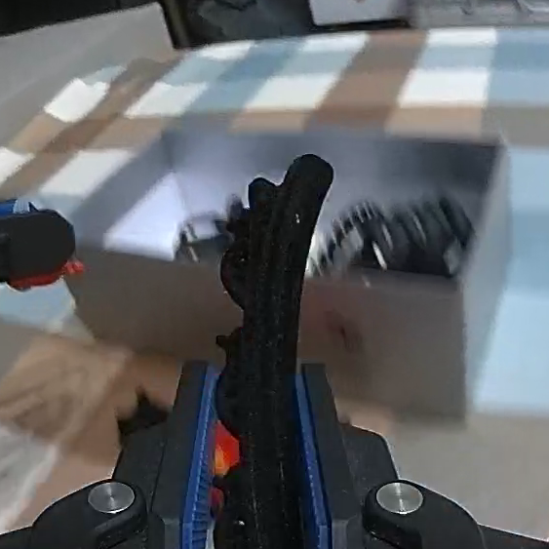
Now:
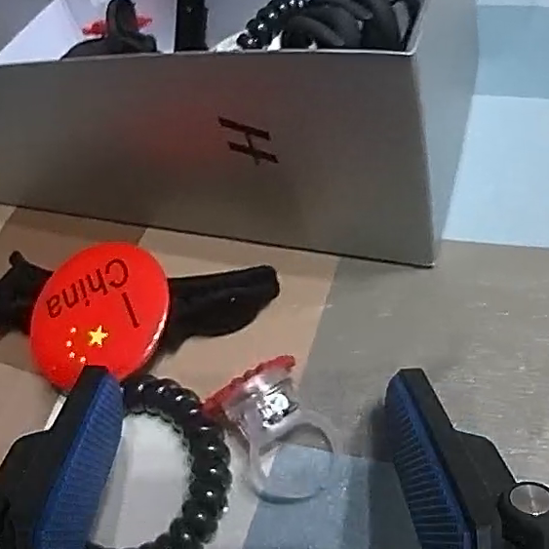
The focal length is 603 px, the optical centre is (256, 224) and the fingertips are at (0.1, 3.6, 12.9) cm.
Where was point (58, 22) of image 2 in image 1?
[171, 200]
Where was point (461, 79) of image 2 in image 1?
[496, 277]
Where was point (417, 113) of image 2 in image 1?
[462, 322]
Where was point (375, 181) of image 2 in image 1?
[428, 367]
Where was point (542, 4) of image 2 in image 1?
out of view
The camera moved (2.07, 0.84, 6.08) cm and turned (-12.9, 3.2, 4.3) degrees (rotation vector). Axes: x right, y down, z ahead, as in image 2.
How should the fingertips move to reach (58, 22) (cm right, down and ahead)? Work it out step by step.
Match in image 1: (171, 200)
Lens distortion: too large to triangulate
Estimated depth ≈ 25.3 cm
Right of the camera ≈ -9.0 cm
Down from the camera ≈ -9.2 cm
Offset = (right, down, depth) - fingertips = (-9.0, -9.2, 25.3) - (0.1, 3.6, 12.9) = (-9.1, -12.8, 12.4) cm
Between the fingers? no
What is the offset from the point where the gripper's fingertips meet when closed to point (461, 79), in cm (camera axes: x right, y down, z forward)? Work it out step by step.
Match in image 1: (496, 277)
Lens distortion: too large to triangulate
Estimated depth ≈ 16.3 cm
Right of the camera ≈ 5.9 cm
Down from the camera ≈ -4.2 cm
Offset = (right, down, depth) - fingertips = (5.9, -4.2, 16.3) - (0.1, 3.6, 12.9) = (5.8, -7.8, 3.4) cm
Between the fingers? no
